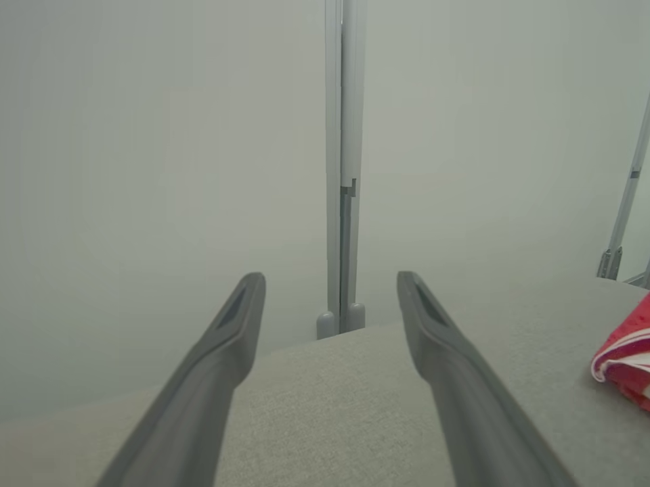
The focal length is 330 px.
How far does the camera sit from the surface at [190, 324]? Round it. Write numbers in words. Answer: Fifty-five centimetres
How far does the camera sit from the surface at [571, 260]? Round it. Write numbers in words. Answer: Ninety-eight centimetres
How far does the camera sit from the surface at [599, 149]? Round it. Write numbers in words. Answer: Eighty-nine centimetres
